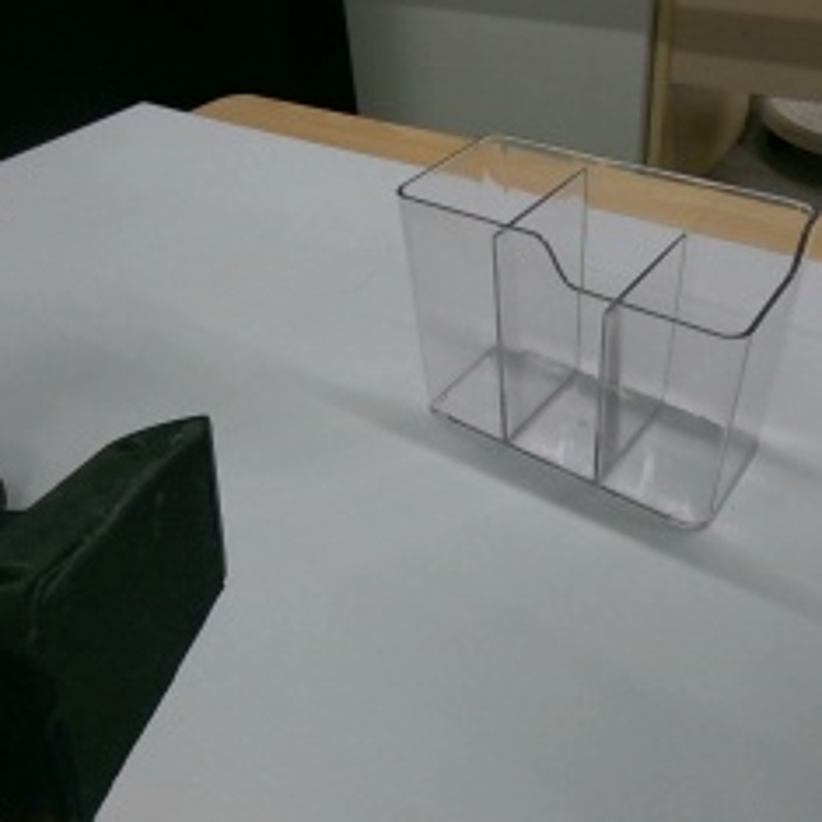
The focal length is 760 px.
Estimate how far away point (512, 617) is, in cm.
24.6
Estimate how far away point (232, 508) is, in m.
0.29
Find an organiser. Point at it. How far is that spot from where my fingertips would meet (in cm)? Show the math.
Where the fingertips would meet: at (534, 445), depth ≈ 11.2 cm
Organiser: at (606, 271), depth ≈ 29.5 cm
Ahead = object depth − fingertip depth = 29.5 − 11.2 = 18.3 cm
Right of the fingertips ≈ 4.3 cm
Down from the fingertips ≈ -5.7 cm
Distance = √(ahead² + right² + down²) = √(18.3² + 4.3² + (-5.7)²) = 19.6 cm
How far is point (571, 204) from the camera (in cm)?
27.5
